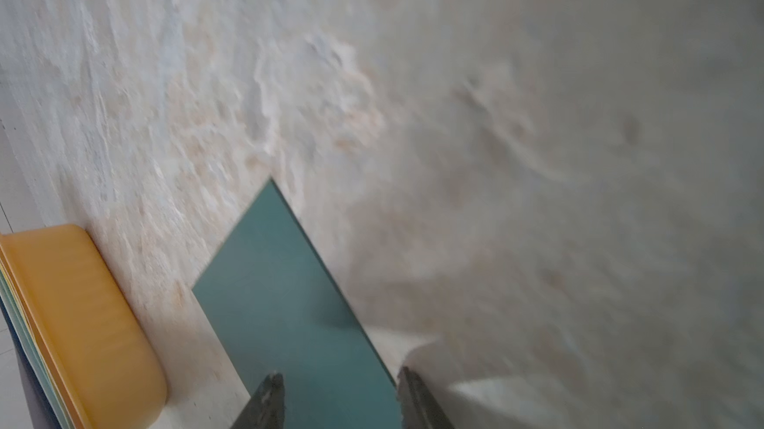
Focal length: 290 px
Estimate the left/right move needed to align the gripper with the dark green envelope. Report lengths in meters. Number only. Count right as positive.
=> -0.024
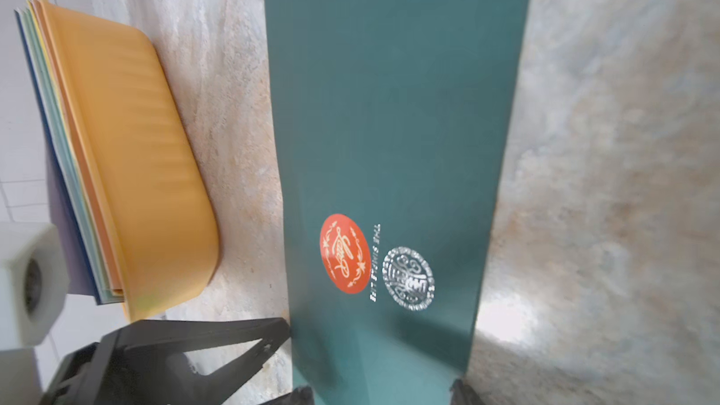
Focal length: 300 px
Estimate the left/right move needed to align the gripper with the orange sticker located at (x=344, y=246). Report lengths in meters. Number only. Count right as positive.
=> -0.016
